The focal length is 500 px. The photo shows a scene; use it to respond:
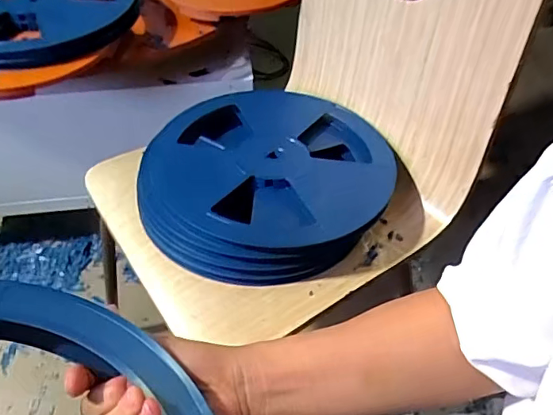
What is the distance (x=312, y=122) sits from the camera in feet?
2.420

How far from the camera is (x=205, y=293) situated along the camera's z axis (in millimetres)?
598

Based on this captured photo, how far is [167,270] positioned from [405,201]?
0.334 m

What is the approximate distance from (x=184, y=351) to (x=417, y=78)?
48.1 centimetres

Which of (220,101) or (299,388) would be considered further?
(220,101)

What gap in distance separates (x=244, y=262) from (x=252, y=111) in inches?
10.24

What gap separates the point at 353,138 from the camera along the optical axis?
0.722 metres

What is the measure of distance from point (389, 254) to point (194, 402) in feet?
1.263

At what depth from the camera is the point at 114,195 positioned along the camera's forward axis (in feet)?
2.303

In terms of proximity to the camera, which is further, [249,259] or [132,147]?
[132,147]

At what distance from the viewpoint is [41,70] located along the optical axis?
678mm

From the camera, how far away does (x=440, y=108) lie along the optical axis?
0.642m

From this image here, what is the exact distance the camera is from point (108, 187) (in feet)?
2.329

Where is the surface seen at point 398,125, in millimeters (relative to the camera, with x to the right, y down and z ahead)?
(172, -115, 707)

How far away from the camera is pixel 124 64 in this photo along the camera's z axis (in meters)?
0.802

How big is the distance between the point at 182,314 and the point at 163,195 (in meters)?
0.144

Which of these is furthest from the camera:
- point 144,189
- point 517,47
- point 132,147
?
point 132,147

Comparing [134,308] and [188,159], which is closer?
[188,159]

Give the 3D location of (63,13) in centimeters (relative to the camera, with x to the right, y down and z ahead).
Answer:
(-32.5, -29.4, 74.4)

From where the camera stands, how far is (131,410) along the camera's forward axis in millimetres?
305

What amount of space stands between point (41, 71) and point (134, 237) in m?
0.269

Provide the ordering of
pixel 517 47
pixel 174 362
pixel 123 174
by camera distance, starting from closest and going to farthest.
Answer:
pixel 174 362 → pixel 517 47 → pixel 123 174

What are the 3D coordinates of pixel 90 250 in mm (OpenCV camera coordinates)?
(-420, 96, 1129)
